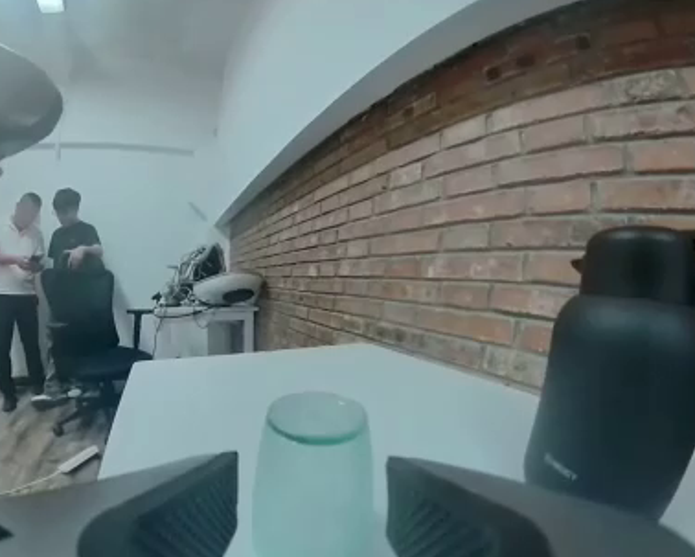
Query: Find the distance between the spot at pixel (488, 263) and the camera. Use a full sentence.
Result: The spot at pixel (488, 263) has a depth from the camera of 1.7 ft.
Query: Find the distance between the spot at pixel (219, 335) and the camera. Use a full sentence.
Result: The spot at pixel (219, 335) has a depth from the camera of 6.9 ft.
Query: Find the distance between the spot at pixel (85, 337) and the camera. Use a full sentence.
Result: The spot at pixel (85, 337) has a depth from the camera of 4.1 ft.
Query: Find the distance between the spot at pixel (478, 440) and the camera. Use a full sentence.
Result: The spot at pixel (478, 440) has a depth from the camera of 0.9 ft.
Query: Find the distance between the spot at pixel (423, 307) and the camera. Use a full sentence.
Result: The spot at pixel (423, 307) has a depth from the camera of 2.1 ft.
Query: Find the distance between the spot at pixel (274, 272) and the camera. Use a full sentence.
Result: The spot at pixel (274, 272) has a depth from the camera of 4.6 ft.
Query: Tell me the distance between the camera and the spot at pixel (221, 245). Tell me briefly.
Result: The depth of the spot at pixel (221, 245) is 7.6 ft.
